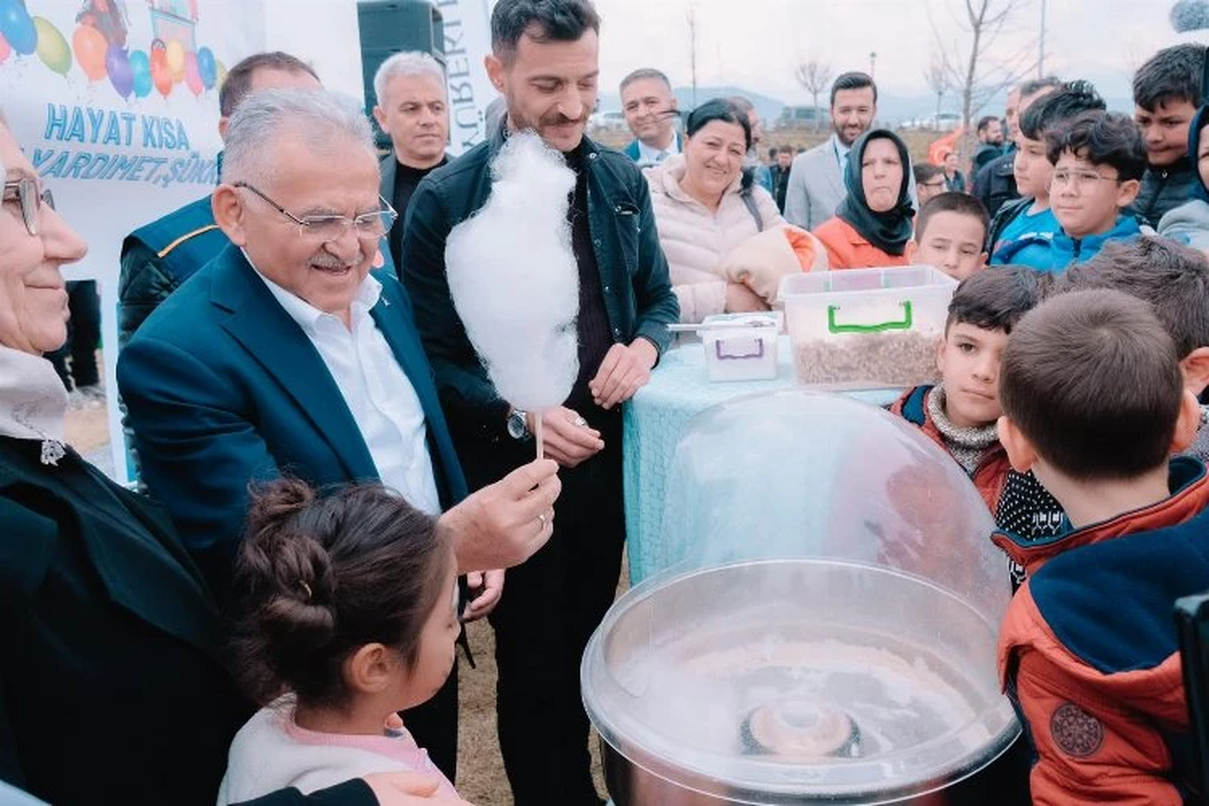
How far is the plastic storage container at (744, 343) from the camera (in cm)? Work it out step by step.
Opposite edges: (697, 332), (779, 332)
Physical span ≈ 20.6 cm
Apparent span = 779 - 697 = 82 px
Focal length ≈ 880 px
Depth = focal length · physical span / apparent span = 880 · 20.6 / 82 = 221.1 cm
